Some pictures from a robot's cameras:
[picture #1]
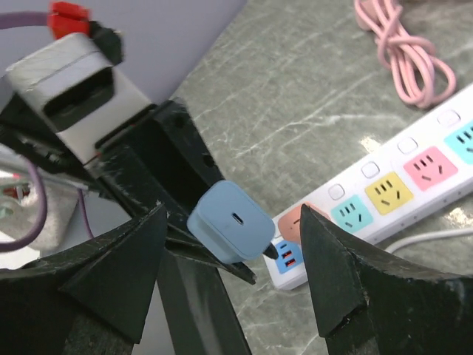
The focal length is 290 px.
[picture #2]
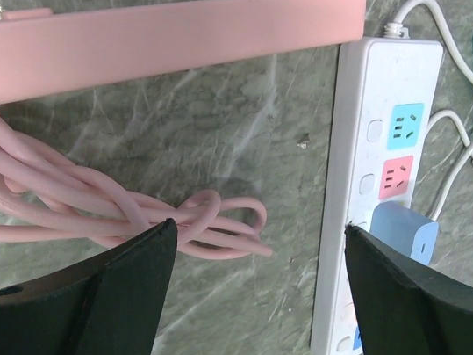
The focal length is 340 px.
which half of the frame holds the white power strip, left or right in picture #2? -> right
